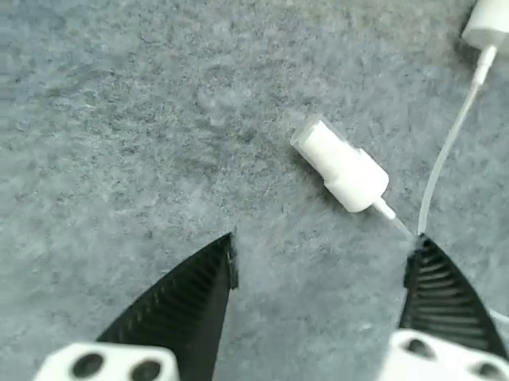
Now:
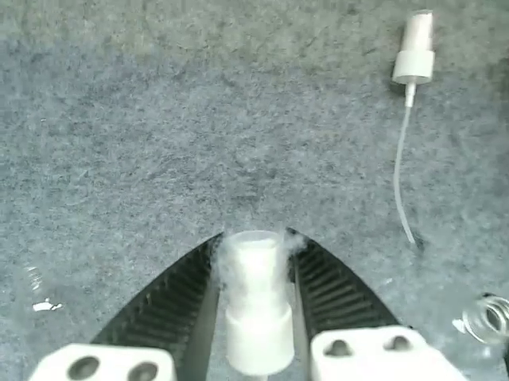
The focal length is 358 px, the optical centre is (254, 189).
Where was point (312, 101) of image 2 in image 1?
[335, 37]
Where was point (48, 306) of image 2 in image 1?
out of view
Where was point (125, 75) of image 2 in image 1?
out of view
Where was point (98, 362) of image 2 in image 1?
on the gripper
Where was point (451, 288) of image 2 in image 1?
hidden
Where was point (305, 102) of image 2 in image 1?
[322, 35]
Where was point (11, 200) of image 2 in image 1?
out of view
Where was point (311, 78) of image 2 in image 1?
[342, 1]
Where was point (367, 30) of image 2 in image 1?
out of view
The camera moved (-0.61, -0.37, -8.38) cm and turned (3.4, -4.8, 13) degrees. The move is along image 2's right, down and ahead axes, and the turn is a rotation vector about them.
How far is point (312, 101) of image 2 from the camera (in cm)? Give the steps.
In image 1: (335, 37)
Lens distortion: small
Corrected for the turn = (335, 37) rotated by (-3.4, 4.8, -13) degrees = (330, 41)
Parallax in y = 41 - 101 = -60 px
Pixels from centre = 41 - 189 = -148 px
Depth = (focal length · move down - pixels from centre · move ahead) / parallax = (358 · (-0.37) - (-148) · (-8.38)) / (-60) = (-132.46 - 1240.24) / (-60) = -1372.7 / (-60) = 22.9 cm
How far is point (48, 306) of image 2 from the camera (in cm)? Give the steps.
In image 1: out of view, so can't triangulate
Depth by eye ≈ 24.6 cm
